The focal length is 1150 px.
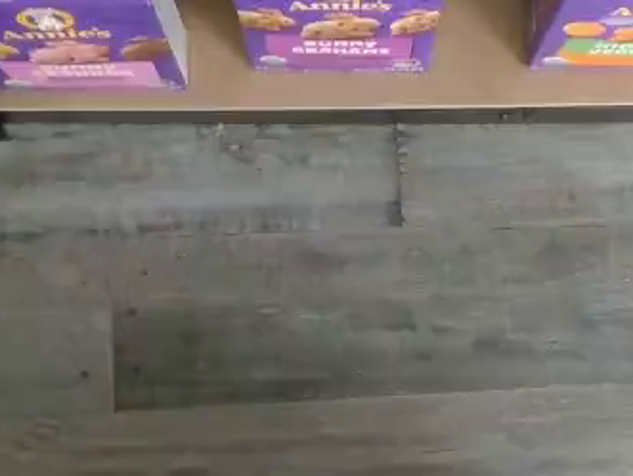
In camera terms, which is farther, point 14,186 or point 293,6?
point 14,186

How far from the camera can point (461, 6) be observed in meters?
0.934

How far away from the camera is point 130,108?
3.052ft

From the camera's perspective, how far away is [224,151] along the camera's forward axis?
992 millimetres

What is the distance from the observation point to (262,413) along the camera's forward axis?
948 mm

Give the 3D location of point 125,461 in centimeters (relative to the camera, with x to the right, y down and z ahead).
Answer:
(-15.4, 18.1, 94.6)

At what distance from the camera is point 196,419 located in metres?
0.950

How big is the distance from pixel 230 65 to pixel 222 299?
0.619ft

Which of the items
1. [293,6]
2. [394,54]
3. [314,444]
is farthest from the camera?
[314,444]

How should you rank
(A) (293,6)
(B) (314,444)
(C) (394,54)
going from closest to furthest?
(A) (293,6)
(C) (394,54)
(B) (314,444)

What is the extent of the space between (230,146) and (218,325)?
15.3 centimetres

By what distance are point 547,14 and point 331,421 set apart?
0.365 meters

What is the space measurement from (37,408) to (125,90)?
0.265 m

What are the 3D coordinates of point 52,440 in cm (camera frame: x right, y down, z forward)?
(-21.2, 16.4, 95.1)

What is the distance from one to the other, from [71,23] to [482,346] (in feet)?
1.353

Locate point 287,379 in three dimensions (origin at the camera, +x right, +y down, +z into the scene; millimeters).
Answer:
(-24, 117, 953)

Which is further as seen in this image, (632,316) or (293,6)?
(632,316)

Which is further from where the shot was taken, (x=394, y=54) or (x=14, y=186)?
(x=14, y=186)

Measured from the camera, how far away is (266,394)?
95.1cm

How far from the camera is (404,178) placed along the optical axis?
3.227 feet

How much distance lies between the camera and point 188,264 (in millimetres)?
974

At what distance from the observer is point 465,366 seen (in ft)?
3.118

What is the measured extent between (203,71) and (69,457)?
0.327 metres
